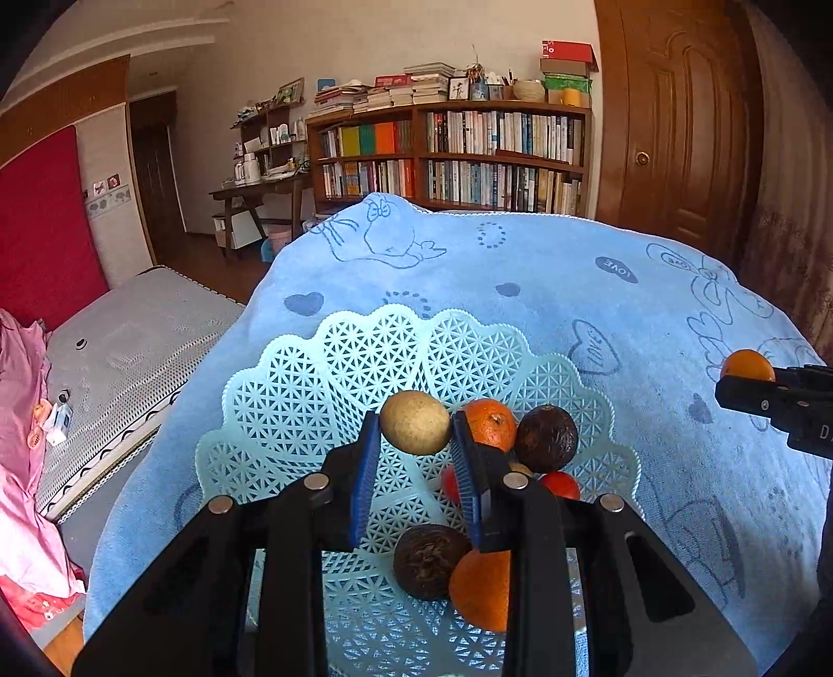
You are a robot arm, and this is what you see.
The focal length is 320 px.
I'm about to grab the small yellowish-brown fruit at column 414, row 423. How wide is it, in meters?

0.026 m

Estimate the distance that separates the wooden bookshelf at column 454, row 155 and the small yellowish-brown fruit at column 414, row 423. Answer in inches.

61.1 in

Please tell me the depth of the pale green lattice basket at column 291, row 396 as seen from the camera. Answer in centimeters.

18.1 cm

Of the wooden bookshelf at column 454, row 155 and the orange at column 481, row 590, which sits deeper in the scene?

The wooden bookshelf

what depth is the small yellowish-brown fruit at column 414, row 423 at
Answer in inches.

4.4 in

